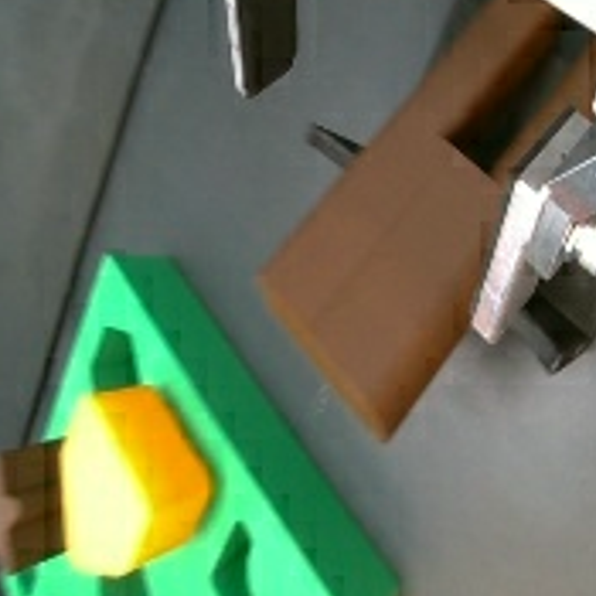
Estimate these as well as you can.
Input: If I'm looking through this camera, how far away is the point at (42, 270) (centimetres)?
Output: 44.4
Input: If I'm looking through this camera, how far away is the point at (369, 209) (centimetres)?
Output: 18.7
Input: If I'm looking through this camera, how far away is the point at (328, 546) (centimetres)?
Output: 27.1
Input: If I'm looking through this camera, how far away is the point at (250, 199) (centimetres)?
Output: 34.2
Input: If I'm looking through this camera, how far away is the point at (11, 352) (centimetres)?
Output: 46.7
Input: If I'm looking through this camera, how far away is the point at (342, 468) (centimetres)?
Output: 30.2
